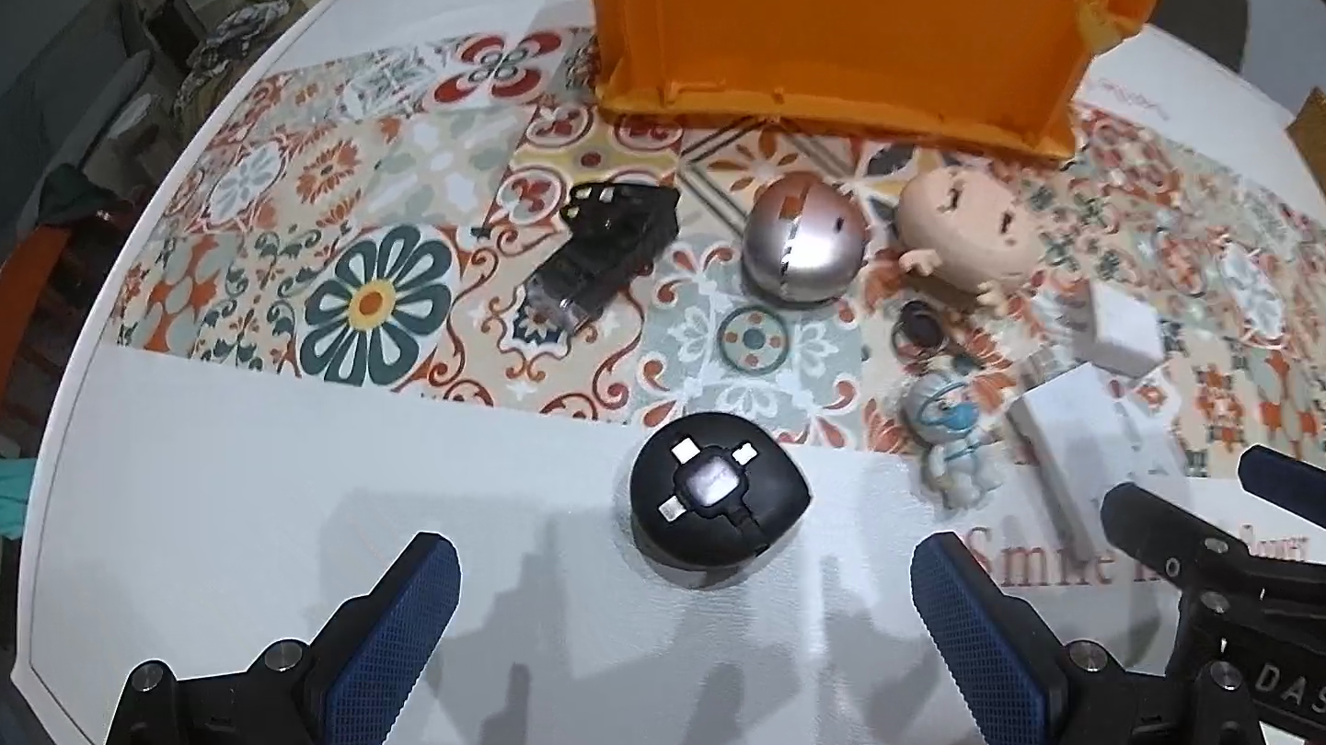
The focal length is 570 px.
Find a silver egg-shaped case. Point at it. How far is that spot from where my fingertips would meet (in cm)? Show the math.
Where the fingertips would meet: at (684, 527), depth ≈ 13.1 cm
Silver egg-shaped case: at (803, 248), depth ≈ 21.8 cm
Forward = object depth - fingertip depth = 21.8 - 13.1 = 8.7 cm
Right of the fingertips ≈ 4.7 cm
Down from the fingertips ≈ -8.7 cm
Distance = sqrt(forward^2 + right^2 + down^2) = sqrt(8.7^2 + 4.7^2 + (-8.7)^2) = 13.2 cm
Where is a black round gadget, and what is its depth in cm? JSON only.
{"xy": [719, 495], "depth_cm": 17.9}
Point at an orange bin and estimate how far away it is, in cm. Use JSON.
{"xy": [831, 22], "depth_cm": 23.0}
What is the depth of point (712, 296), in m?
0.24
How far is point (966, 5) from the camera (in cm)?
20.2
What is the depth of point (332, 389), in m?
0.23
